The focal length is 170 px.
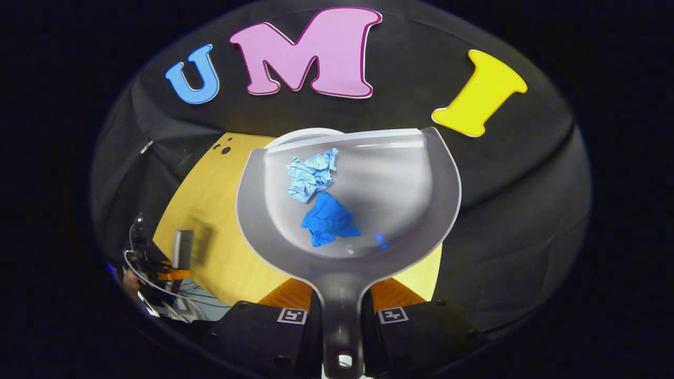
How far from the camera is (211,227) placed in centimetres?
28.4

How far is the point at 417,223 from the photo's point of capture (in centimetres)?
14.0

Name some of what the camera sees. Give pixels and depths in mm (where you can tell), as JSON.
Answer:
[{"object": "broom", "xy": [181, 250]}, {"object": "darker blue wad", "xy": [329, 220], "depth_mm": 158}, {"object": "grey dustpan", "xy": [400, 189], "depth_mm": 157}, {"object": "light blue paper wad", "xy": [311, 173], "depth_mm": 170}]

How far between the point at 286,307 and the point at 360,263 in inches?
2.98

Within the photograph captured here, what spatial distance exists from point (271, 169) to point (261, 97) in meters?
0.207

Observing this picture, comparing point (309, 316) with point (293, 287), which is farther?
point (293, 287)

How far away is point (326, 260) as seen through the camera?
0.142m

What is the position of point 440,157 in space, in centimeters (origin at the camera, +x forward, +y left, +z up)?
(14.0, -10.1, 4.0)

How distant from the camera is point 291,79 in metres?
0.195

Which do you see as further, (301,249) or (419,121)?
(419,121)

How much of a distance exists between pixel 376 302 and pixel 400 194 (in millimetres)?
112

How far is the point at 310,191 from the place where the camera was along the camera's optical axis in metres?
0.169

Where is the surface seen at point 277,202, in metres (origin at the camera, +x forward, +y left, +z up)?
(0.172, 0.065, -0.011)

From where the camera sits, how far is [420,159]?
0.155m

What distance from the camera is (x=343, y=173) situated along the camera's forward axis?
17.0 centimetres

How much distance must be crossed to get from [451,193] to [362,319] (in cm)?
12.7

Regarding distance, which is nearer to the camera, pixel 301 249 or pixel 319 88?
pixel 301 249

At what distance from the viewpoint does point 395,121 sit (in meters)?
0.244
